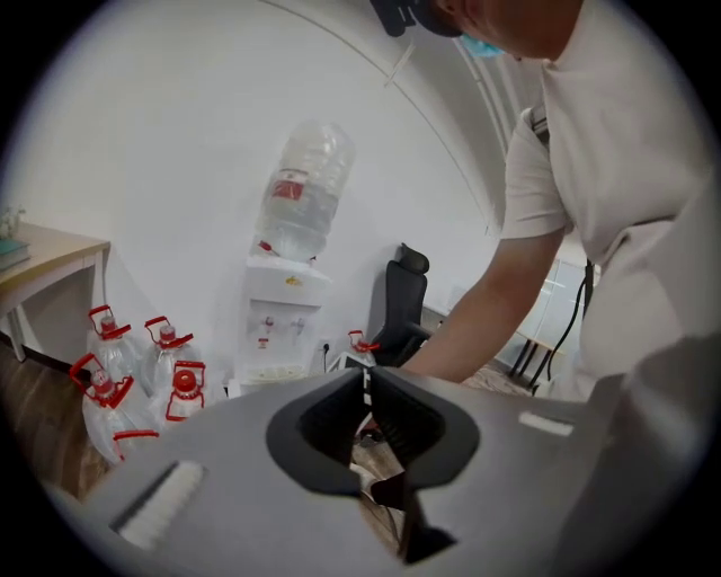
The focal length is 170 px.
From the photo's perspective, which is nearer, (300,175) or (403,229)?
(300,175)

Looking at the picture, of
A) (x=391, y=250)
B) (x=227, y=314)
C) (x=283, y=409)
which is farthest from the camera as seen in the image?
(x=391, y=250)

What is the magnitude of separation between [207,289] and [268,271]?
395 millimetres

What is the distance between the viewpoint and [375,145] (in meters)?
0.829

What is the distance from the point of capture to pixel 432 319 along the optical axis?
4.847 feet

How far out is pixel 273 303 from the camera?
0.496 m

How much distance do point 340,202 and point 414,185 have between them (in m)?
0.627

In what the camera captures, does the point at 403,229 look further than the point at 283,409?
Yes

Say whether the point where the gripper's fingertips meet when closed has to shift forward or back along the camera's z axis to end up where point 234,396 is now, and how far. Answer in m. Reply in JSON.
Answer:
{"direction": "forward", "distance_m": 0.317}

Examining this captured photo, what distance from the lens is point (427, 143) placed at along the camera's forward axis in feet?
3.455

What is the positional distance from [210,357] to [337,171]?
3.263 ft

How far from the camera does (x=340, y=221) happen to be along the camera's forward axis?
0.860 metres

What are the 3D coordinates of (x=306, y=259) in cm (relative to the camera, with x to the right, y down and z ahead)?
(-20.7, -10.0, 62.7)

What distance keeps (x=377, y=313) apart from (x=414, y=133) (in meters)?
1.368

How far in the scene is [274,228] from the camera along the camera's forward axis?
496 mm

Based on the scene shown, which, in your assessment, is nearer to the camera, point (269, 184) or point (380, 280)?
point (269, 184)

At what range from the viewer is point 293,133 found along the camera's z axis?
1.442ft

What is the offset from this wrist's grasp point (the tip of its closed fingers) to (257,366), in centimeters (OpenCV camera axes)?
(-38.8, 24.3, 42.1)

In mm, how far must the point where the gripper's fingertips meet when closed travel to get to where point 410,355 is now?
781

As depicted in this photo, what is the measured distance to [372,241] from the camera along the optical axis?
40.30 inches

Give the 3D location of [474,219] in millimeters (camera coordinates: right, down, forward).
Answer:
(1458, -860, 1863)

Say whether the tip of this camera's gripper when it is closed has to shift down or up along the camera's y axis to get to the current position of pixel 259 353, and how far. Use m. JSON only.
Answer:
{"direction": "down", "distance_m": 0.187}

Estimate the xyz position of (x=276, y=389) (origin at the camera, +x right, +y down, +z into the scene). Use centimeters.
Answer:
(-4.3, 5.2, 7.3)

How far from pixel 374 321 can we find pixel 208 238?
1.102 metres

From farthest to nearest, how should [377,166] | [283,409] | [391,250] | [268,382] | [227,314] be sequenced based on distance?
[391,250], [377,166], [227,314], [268,382], [283,409]

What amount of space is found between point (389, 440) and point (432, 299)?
172.3 centimetres

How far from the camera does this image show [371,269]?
1084 mm
